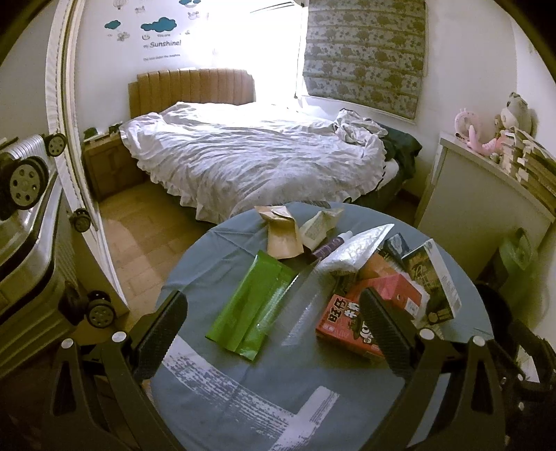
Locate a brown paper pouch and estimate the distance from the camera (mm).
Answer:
(283, 236), 339 mm

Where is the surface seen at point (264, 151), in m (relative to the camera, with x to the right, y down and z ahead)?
(-0.048, -0.450, 1.142)

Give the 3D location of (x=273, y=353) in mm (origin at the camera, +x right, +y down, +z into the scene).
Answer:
(0, 137, 213)

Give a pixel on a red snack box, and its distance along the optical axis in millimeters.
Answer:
(347, 329), 206 millimeters

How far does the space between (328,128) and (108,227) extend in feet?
5.958

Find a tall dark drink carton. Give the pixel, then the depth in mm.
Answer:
[431, 277], 233 mm

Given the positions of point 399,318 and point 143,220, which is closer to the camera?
point 399,318

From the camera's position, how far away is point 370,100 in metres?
1.534

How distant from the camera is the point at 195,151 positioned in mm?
1048

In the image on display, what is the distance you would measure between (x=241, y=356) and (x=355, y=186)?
2.560 ft

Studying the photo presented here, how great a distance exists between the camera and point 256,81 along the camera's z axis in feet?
7.527

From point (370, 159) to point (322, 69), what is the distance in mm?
1438

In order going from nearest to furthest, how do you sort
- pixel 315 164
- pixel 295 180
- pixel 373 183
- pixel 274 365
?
1. pixel 274 365
2. pixel 295 180
3. pixel 315 164
4. pixel 373 183

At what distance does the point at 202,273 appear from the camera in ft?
0.946

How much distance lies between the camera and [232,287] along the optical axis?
0.915 feet

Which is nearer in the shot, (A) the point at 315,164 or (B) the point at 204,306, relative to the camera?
(B) the point at 204,306

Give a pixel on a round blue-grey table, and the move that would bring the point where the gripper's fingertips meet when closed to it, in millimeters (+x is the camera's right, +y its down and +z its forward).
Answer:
(222, 263), offset (-75, 12, 178)

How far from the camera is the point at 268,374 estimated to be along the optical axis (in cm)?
19.2

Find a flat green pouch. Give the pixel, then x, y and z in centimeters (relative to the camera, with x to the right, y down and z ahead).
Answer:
[248, 305], at (-2.9, 9.0, 24.7)

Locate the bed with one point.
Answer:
(243, 152)

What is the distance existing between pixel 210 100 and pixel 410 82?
2069 mm

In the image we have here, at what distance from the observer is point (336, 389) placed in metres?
0.178

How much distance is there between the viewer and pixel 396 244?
13.66 inches
